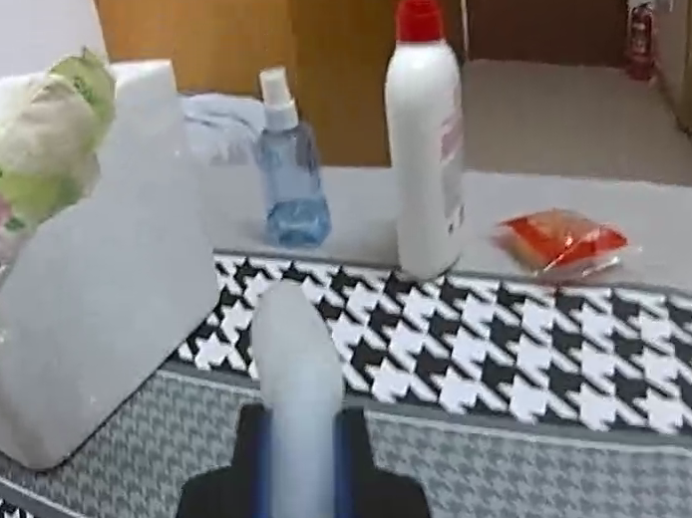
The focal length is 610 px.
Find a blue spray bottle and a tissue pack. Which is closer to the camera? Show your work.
Blue spray bottle: at (291, 177), depth ~ 42.3 cm
Tissue pack: at (22, 167), depth ~ 16.9 cm
Depths: 16.9 < 42.3
Closer to the camera: tissue pack
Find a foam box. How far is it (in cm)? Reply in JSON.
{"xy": [102, 307], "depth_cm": 29.5}
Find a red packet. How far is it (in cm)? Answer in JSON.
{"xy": [565, 242], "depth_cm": 35.5}
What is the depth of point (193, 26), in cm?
148.5
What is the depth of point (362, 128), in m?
1.931
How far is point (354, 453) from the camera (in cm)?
10.2
